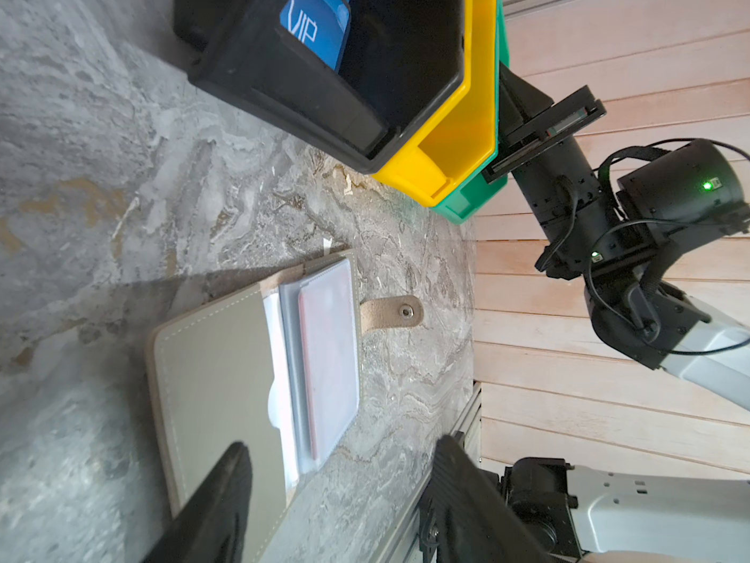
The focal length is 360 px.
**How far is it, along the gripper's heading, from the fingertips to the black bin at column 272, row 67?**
I'd say 6.8 cm.

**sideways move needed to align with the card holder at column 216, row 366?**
From here, 4.4 cm to the left.

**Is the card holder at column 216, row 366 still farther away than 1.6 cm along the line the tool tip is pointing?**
yes

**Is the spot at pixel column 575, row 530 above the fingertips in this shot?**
No.

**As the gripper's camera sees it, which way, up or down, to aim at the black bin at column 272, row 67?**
Up.

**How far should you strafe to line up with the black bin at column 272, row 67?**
My estimate is 2.1 cm to the left.

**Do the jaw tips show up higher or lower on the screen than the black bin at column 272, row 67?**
In the image, the jaw tips appear lower than the black bin at column 272, row 67.

